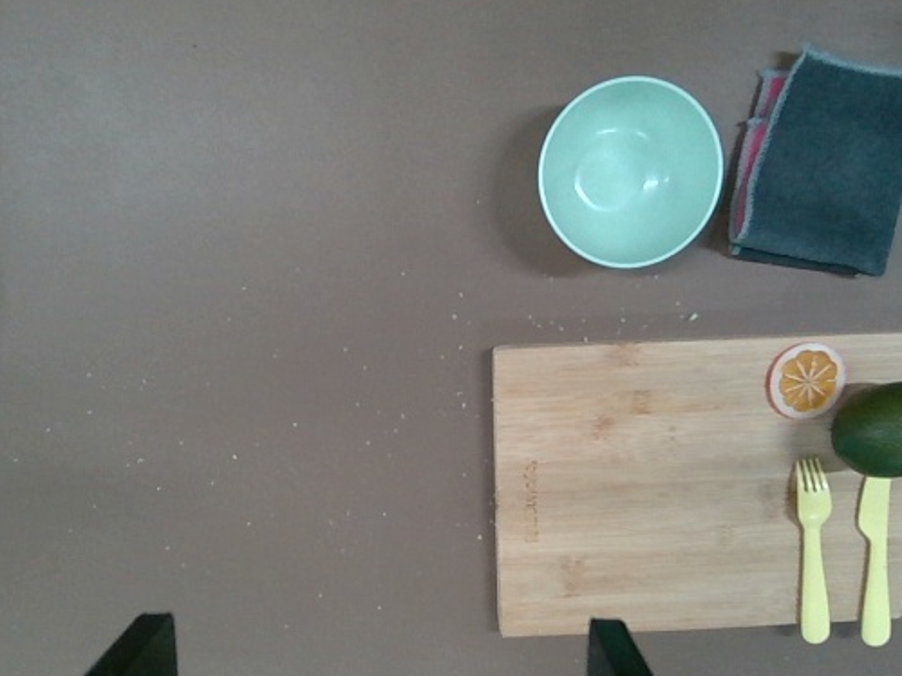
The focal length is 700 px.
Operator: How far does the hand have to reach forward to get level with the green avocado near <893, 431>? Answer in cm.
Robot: 30.3 cm
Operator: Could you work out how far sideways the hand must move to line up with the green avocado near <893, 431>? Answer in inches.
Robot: right 12.8 in
